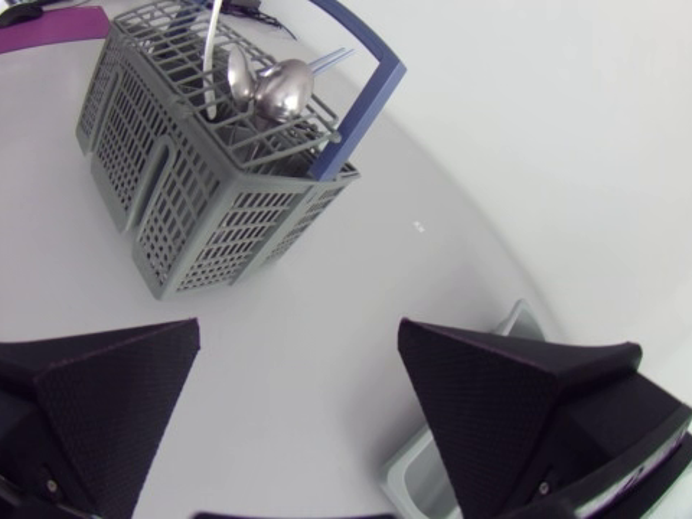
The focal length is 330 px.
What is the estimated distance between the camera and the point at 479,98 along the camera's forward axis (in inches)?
24.39

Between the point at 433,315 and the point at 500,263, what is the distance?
304mm

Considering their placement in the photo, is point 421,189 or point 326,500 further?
point 421,189

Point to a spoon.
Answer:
[280,88]

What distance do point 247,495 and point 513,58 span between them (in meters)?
0.811

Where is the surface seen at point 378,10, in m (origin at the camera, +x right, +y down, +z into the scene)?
(0.106, -0.630, 0.661)

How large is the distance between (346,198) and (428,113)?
41.5 centimetres

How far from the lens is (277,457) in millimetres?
212

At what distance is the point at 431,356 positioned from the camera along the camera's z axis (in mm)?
85

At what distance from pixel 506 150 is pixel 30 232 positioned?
2.599ft

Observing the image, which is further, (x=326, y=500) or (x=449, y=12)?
(x=449, y=12)

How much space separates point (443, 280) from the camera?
1.519ft

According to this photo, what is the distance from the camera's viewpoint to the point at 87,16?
0.381 m

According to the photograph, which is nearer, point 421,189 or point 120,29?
point 120,29

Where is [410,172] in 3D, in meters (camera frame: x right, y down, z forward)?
(0.127, -0.167, 0.616)

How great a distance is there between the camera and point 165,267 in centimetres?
19.7

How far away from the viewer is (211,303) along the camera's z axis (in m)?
0.255

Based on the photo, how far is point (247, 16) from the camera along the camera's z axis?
77.0 centimetres
